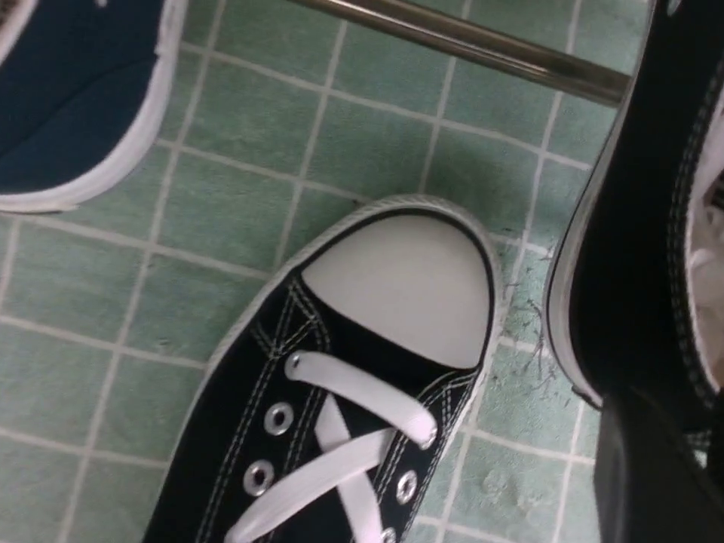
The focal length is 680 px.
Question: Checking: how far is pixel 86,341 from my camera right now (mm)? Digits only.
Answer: 254

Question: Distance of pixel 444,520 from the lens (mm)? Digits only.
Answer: 265

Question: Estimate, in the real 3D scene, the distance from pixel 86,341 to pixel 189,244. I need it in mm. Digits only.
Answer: 51

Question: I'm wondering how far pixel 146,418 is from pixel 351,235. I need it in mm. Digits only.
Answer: 100

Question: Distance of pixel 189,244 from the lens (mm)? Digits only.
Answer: 259

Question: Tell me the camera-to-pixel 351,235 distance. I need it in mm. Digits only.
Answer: 252

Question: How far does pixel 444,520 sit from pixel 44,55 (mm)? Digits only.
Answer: 211

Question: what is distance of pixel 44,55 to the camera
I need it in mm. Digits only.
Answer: 135

